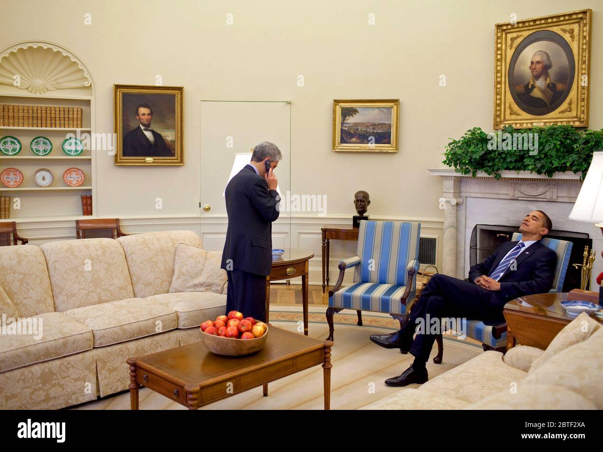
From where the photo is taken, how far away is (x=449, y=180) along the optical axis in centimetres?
645

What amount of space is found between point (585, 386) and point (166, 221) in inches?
239

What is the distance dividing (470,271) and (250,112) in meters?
3.72

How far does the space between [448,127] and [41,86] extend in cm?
498

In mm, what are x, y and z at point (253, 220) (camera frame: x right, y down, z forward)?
(-347, -43, 4051)

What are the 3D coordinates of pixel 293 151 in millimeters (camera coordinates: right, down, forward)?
(-98, -963, 7211)

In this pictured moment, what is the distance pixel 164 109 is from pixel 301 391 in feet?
14.7

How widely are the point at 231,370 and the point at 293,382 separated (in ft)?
3.97

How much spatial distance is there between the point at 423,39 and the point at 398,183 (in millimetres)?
1772

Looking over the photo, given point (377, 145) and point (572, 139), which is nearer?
point (572, 139)

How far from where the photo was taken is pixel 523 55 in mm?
6231

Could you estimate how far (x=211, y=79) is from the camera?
7.09m

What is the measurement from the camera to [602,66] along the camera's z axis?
18.8ft

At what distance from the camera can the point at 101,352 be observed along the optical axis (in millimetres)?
3640

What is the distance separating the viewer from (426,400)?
2528mm

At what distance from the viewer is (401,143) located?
6.96m

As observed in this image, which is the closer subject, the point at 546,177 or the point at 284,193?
the point at 546,177

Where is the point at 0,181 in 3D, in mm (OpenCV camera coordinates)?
(-3637, -535, 6745)

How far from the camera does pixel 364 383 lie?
13.0ft

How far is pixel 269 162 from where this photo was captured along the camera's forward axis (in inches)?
160
